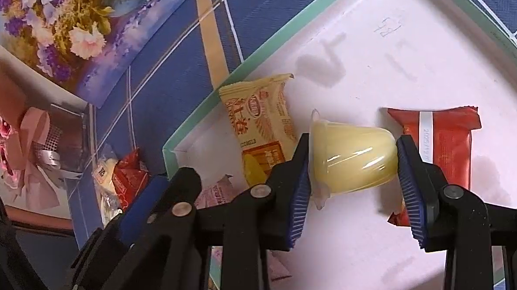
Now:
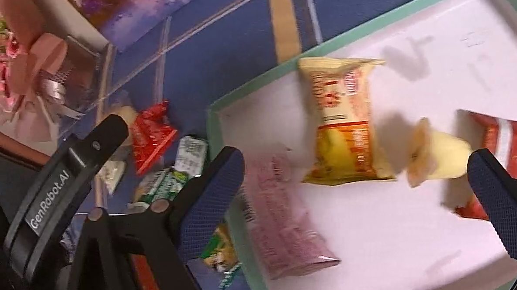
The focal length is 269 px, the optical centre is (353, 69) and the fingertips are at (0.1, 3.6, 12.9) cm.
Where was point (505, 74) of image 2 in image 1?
[431, 57]
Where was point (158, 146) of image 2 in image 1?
[137, 190]
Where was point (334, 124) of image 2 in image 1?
[247, 150]
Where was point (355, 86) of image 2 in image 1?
[257, 109]
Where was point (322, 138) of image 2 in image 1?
[244, 163]
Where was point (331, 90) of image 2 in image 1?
[240, 116]
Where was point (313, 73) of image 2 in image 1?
[227, 102]
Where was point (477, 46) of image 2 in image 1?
[394, 32]
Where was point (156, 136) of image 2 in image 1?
[133, 182]
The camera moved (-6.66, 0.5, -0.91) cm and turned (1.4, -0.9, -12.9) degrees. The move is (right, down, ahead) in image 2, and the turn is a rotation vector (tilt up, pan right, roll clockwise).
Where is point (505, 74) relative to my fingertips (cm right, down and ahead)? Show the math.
Match in image 1: (431, 57)
Lens distortion: too large to triangulate
Depth ≈ 19.7 cm
Right of the camera ≈ 12.6 cm
Down from the camera ≈ 0.4 cm
From the fingertips = (right, down, depth) - fingertips = (12.6, 0.4, 19.7) - (0.1, 3.6, 12.9) = (12.5, -3.2, 6.8) cm
If I closed now, would that point be between the fingertips? no
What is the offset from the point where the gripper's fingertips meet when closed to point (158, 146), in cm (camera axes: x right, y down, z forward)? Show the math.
Match in image 1: (137, 190)
Lens distortion: too large to triangulate
Depth ≈ 22.1 cm
Right of the camera ≈ -20.5 cm
Down from the camera ≈ 8.1 cm
From the fingertips = (right, down, depth) - fingertips = (-20.5, 8.1, 22.1) - (0.1, 3.6, 12.9) = (-20.6, 4.5, 9.2) cm
If I closed now, would that point be between the fingertips? no
